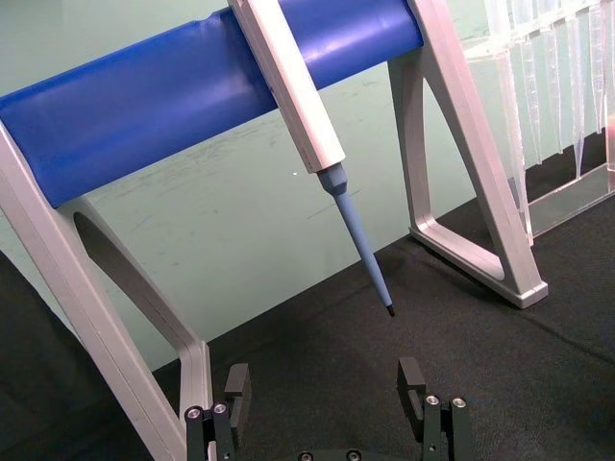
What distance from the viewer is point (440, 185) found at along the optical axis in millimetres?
821

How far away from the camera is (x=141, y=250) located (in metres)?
0.64

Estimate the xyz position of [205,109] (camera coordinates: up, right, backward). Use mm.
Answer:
(72, -64, -233)

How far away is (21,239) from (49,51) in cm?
43.2

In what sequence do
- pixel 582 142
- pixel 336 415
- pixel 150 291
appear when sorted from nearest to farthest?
pixel 336 415, pixel 150 291, pixel 582 142

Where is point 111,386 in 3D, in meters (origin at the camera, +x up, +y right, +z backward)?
(-0.103, -0.125, -0.238)

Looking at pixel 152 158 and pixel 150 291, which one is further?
pixel 150 291

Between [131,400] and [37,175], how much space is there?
151 mm

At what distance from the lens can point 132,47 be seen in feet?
0.75

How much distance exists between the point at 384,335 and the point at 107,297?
21.7 centimetres

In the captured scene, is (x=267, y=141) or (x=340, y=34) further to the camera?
(x=267, y=141)

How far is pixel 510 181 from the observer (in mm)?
448

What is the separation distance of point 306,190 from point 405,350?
0.45 m

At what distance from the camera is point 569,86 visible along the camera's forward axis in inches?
31.41

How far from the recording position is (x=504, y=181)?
276mm

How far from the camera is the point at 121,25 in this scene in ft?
1.77

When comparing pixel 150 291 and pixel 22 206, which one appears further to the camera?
pixel 150 291

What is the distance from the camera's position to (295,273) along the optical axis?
0.76 meters

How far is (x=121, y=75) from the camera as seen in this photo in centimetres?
22.6

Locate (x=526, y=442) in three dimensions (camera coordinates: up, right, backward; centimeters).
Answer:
(-12.6, 12.5, -21.6)

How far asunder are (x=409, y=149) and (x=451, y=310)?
0.505ft

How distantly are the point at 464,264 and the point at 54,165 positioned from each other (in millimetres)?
330

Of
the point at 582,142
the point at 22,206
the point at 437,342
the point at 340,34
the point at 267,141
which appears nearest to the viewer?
the point at 22,206
